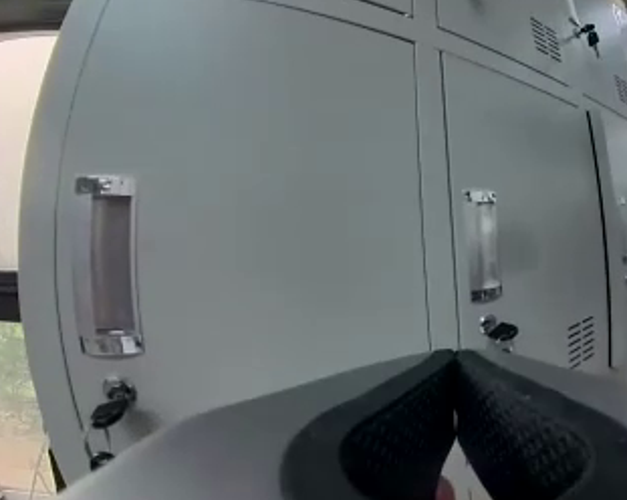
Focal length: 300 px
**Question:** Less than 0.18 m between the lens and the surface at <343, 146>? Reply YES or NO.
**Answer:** NO

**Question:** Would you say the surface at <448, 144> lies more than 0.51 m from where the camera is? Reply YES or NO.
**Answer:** NO

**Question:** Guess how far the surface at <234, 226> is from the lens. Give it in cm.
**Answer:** 21.1 cm

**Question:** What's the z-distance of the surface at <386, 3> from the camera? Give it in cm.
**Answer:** 22.9 cm

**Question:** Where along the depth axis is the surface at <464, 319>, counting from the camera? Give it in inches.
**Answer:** 9.7 in

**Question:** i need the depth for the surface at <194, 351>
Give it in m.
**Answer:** 0.206 m

